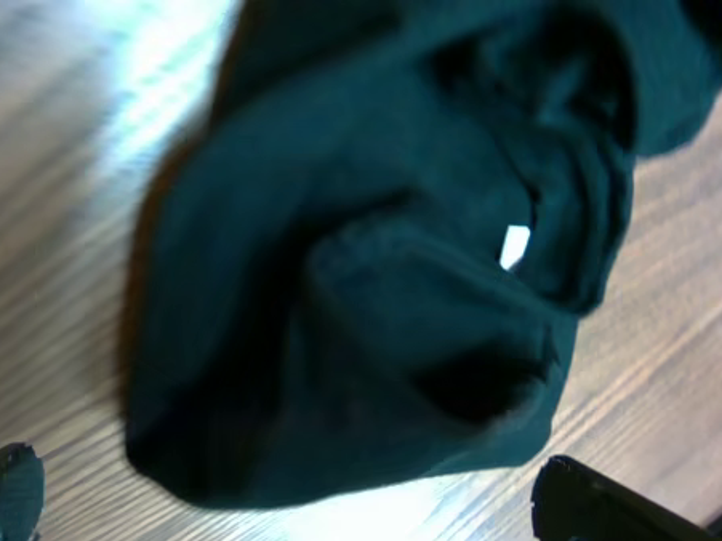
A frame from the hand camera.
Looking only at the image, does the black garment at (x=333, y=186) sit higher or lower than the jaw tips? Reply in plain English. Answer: In the image, the black garment at (x=333, y=186) appears higher than the jaw tips.
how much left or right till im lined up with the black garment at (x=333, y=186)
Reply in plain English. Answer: Maybe 1.7 cm to the right.
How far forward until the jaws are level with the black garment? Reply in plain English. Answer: 13.3 cm in the pointing direction.
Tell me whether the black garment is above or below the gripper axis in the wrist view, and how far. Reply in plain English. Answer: Go 1.8 cm up.
